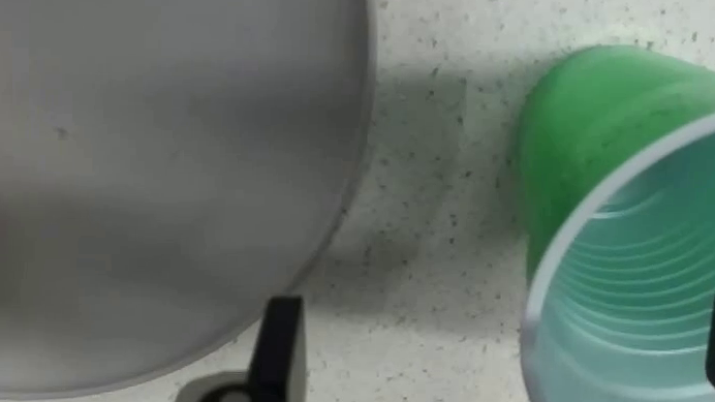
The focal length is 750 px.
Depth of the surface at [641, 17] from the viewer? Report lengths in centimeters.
23.5 centimeters
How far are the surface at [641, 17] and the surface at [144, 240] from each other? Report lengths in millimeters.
180 millimeters
